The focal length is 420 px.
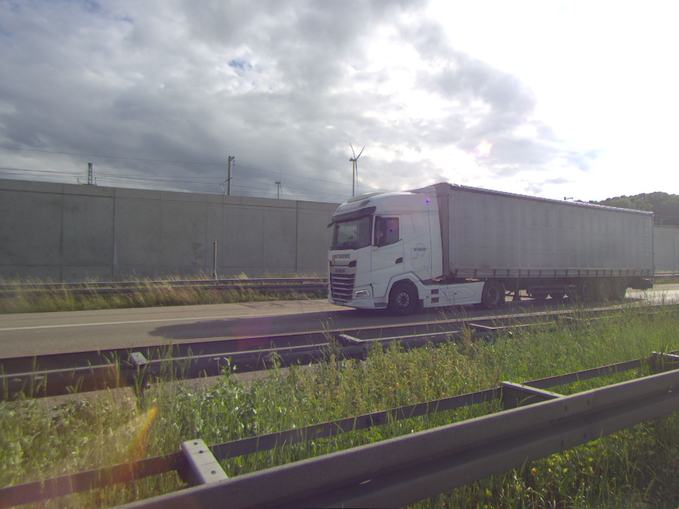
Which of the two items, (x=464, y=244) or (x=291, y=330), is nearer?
(x=291, y=330)

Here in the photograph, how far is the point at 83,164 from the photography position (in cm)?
4949

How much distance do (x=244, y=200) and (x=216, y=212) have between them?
1794 mm

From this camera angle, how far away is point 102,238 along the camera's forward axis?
21266mm

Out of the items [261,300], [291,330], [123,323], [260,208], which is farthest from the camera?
[260,208]

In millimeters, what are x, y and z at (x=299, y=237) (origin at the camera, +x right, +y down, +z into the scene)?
(-2484, -1016, 26431)

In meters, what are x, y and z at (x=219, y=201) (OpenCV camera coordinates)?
(-6.84, -2.90, 24.09)

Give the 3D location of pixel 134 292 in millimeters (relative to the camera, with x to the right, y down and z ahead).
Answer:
(-7996, 1425, 16504)

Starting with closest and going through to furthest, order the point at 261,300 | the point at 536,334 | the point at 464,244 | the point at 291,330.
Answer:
the point at 536,334 → the point at 291,330 → the point at 464,244 → the point at 261,300

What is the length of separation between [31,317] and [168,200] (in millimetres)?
11927

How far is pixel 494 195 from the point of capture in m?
14.6

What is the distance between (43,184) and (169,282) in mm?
7917

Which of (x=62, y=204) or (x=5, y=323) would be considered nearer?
(x=5, y=323)

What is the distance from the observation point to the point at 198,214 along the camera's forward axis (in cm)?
2350

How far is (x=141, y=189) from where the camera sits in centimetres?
2216

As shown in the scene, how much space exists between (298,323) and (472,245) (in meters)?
7.03

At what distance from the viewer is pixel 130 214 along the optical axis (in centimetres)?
2190

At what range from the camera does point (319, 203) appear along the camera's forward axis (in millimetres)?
27114

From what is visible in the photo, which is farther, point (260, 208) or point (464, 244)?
point (260, 208)

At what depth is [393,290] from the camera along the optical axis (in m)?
13.0

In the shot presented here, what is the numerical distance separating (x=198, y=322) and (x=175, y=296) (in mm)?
7162

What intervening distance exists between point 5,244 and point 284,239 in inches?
532

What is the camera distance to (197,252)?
77.0ft
